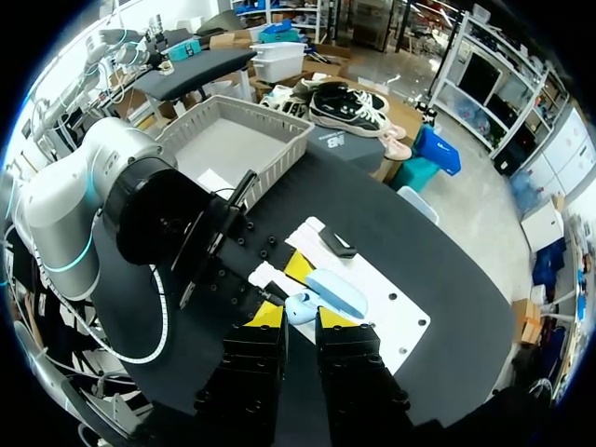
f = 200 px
point <233, 186> camera depth (centimeters): 38.6
depth reading for point <223, 83> (centimeters): 160.7
d(point <264, 300>, point <190, 91>) (centimeters): 125.8
farther item, point <268, 143> vs point <238, 196>: point <268, 143>
point-to-point distance point <268, 143>–point <286, 252> (centimeters): 37.9
point <264, 300> camera depth (centimeters): 13.7
